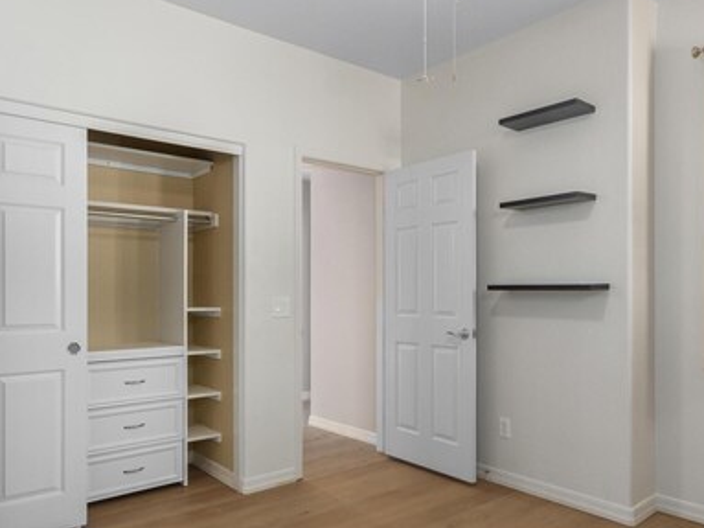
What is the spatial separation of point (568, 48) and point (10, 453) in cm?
369

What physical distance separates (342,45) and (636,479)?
310 centimetres

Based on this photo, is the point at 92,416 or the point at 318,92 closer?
the point at 92,416

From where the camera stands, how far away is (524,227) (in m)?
3.58

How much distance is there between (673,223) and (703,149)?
406mm

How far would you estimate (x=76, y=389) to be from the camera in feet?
9.02

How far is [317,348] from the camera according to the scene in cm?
512

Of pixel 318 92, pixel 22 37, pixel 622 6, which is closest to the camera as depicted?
pixel 22 37

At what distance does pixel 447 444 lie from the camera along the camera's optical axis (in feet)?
12.2

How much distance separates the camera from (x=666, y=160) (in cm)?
328

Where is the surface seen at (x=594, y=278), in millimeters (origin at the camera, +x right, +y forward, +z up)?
(1331, 3225, -85)

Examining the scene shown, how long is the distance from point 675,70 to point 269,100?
2.33 meters

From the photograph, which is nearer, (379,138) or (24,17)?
(24,17)

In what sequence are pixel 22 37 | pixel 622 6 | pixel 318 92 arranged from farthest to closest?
1. pixel 318 92
2. pixel 622 6
3. pixel 22 37

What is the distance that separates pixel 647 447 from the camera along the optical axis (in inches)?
127

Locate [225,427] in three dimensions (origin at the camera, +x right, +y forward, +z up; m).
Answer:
(-0.82, 3.53, -1.05)

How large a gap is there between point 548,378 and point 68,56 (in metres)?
3.20

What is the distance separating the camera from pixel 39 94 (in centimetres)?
267

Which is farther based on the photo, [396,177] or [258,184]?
[396,177]

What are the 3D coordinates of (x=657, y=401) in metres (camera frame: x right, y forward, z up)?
(1.71, 3.30, -0.78)

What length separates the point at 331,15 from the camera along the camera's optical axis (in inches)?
131

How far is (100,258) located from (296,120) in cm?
156

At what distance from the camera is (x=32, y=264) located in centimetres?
263
